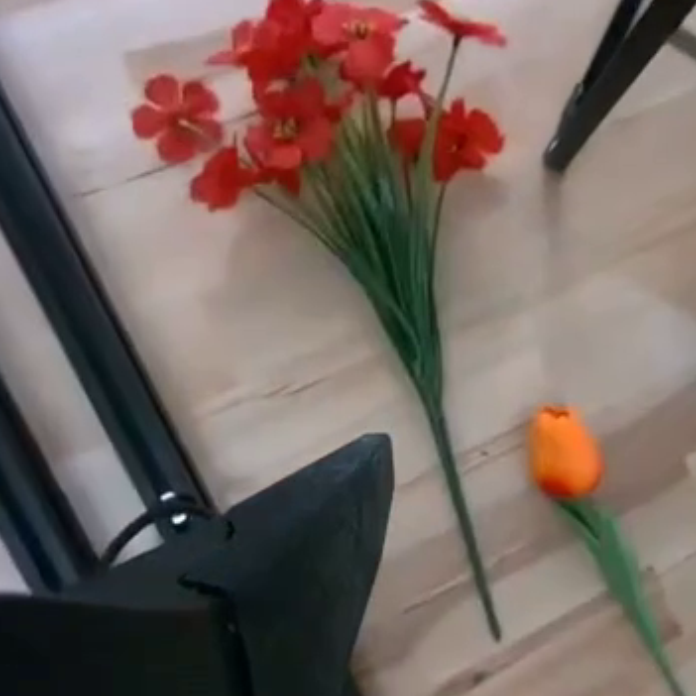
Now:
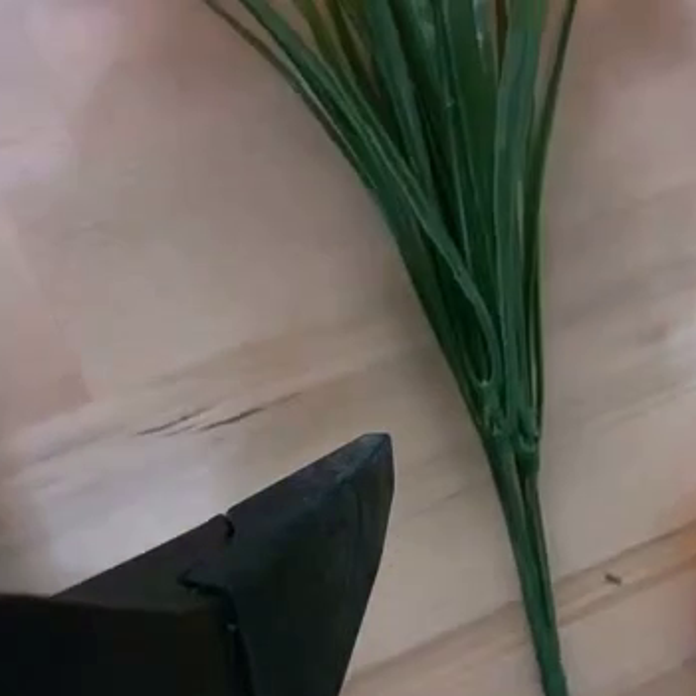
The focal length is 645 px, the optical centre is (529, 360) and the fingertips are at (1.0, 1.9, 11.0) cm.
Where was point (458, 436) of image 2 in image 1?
[405, 388]
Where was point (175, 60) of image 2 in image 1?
[263, 230]
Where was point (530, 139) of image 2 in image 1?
[426, 250]
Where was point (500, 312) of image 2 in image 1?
[419, 331]
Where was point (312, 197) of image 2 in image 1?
[331, 286]
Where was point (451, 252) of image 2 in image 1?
[396, 306]
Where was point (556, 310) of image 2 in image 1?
[448, 327]
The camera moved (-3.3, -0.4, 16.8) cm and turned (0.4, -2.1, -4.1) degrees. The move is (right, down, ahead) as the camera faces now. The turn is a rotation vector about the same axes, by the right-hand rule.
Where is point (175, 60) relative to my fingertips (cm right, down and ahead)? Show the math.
Match in image 1: (263, 230)
Lens distortion: small
Corrected for the turn = (263, 230) rotated by (-0.4, 2.1, 4.1) degrees = (300, 219)
Disparity in y = 219 − 60 = 159 px
Pixels from centre = 219 − 360 = -141 px
Depth = (focal length × move down − pixels from centre × move ahead) ÷ disparity = (645 × (-0.4) − (-141) × 16.8) ÷ 159 = (-258 − (-2368.8)) ÷ 159 = 2110.8 ÷ 159 = 13.3 cm
Right of the camera ≈ -7.4 cm
Down from the camera ≈ -6.3 cm
Offset = (right, down, depth) − fingertips = (-7.4, -6.3, 13.3) − (1.0, 1.9, 11.0) = (-8.4, -8.2, 2.3) cm
Between the fingers? no
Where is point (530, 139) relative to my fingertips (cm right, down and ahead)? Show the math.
Match in image 1: (426, 250)
Lens distortion: small
Corrected for the turn = (426, 250) rotated by (-0.4, 2.1, 4.1) degrees = (458, 249)
Disparity in y = 249 − 139 = 110 px
Pixels from centre = 249 − 360 = -111 px
Depth = (focal length × move down − pixels from centre × move ahead) ÷ disparity = (645 × (-0.4) − (-111) × 16.8) ÷ 110 = (-258 − (-1864.8)) ÷ 110 = 1606.8 ÷ 110 = 14.6 cm
Right of the camera = (x − centre x) × depth ÷ focal length = (530 − 529) × 14.6 ÷ 645 = 0.0 cm
Down from the camera = (y − centre y) × depth ÷ focal length = (139 − 360) × 14.6 ÷ 645 = -5.0 cm
Offset = (right, down, depth) − fingertips = (0.0, -5.0, 14.6) − (1.0, 1.9, 11.0) = (-1.0, -6.9, 3.6) cm
Between the fingers? no
